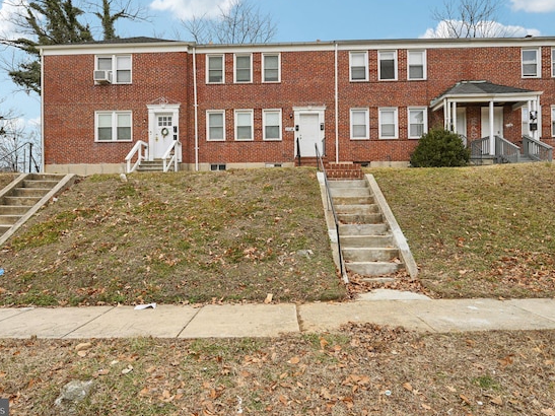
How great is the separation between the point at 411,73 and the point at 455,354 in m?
18.4

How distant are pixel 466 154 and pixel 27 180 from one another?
1627cm

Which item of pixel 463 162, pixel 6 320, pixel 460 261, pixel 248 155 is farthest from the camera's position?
pixel 248 155

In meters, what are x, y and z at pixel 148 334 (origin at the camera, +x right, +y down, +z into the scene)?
(-1.54, 1.51, 4.51)

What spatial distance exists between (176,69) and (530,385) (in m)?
19.1

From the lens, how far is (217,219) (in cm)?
875

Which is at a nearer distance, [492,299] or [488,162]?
[492,299]

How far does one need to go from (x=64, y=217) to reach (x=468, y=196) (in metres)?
10.1

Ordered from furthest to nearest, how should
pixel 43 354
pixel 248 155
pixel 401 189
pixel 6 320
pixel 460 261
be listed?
pixel 248 155 → pixel 401 189 → pixel 460 261 → pixel 6 320 → pixel 43 354

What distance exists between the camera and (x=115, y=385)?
3.36 meters

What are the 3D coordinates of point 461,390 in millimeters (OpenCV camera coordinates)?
(1569, 1560, 3337)

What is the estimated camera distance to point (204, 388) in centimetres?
334

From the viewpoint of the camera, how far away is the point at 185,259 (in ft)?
23.7

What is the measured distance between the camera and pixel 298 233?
8.00m

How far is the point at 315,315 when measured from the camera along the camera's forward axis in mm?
5273

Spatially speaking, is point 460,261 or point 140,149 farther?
point 140,149

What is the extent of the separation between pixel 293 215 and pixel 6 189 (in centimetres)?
804

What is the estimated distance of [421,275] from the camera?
22.6 ft

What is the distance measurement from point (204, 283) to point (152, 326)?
1.71 m

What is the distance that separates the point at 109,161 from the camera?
18.8 metres

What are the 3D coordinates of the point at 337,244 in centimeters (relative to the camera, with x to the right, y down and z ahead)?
(119, 72, 765)

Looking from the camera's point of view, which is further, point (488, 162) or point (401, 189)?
point (488, 162)

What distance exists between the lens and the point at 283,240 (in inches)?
307
